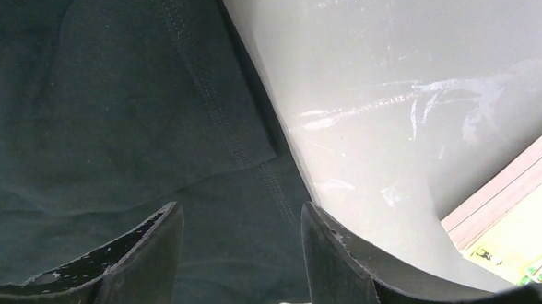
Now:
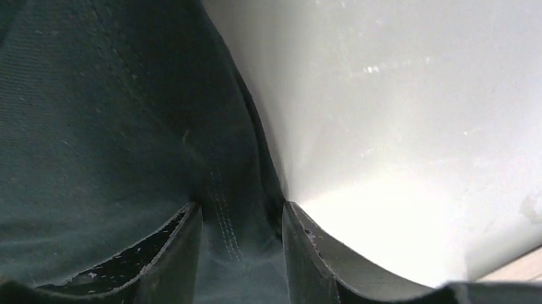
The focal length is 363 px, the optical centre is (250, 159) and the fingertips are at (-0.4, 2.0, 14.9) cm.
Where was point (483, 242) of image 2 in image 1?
[440, 171]
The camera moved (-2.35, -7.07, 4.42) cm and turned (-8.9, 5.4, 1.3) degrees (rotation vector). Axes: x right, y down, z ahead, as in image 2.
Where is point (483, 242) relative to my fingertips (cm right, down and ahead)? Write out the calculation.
Match in image 1: (440, 171)
Lens distortion: small
With the camera's turn undone = (440, 171) rotated by (8.9, -5.4, -1.3) degrees = (399, 111)
Disparity in y = 111 - 242 = -131 px
Pixels from centre = 111 - 159 = -48 px
Depth = (focal length · move down - pixels from centre · move ahead) / disparity = (363 · (-7.07) - (-48) · 4.42) / (-131) = (-2566.41 - (-212.16)) / (-131) = -2354.25 / (-131) = 18.0 cm
Right of the camera ≈ 11.7 cm
Down from the camera ≈ 4.2 cm
From the fingertips = (right, down, depth) - fingertips = (11.7, 4.2, 18.0) - (-0.4, 2.0, 14.9) = (12.1, 2.2, 3.1) cm
Would the fingertips close on that exact spot? no
